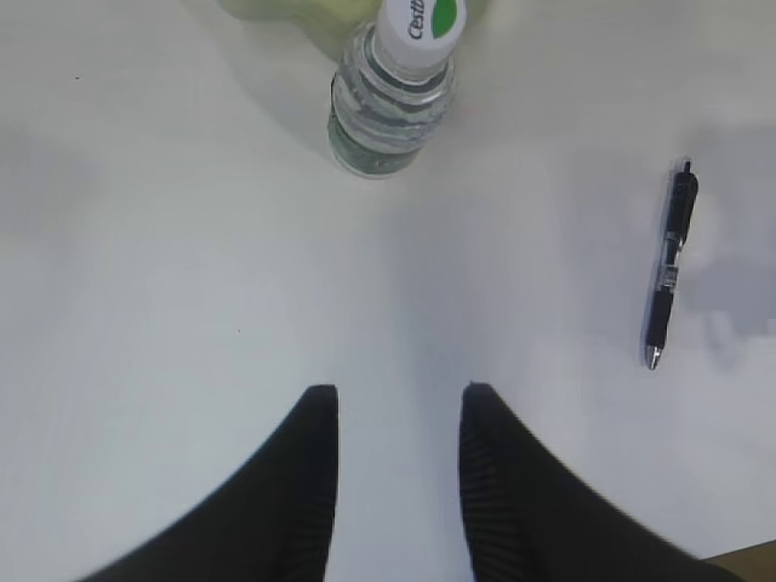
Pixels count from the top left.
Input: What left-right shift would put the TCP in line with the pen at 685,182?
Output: Around 0.203 meters right.
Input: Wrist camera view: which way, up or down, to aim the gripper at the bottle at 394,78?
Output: It has to go up to point at the bottle at 394,78.
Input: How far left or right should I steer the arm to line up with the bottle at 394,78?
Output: I'd say 0.001 meters left.
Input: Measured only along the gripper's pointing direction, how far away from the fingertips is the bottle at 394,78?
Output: Looks like 0.166 meters.
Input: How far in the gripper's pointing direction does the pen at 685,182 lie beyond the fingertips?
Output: Approx. 0.317 meters.
